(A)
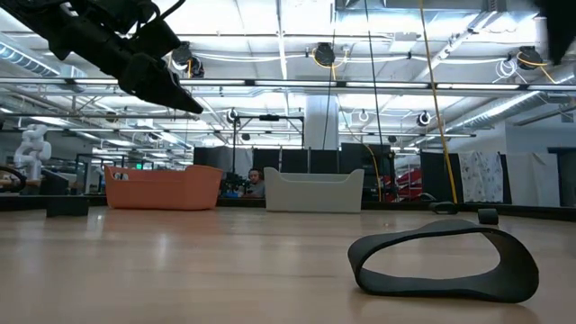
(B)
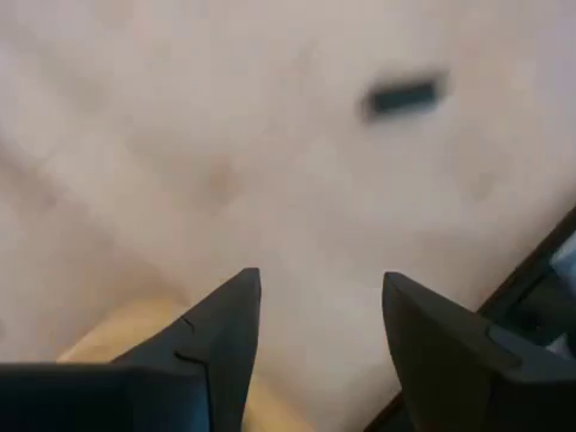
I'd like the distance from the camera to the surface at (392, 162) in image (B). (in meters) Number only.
0.280

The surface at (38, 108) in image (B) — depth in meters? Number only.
0.228

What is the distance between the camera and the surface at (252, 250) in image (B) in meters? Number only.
0.268

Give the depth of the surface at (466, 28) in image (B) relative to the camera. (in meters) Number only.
0.276

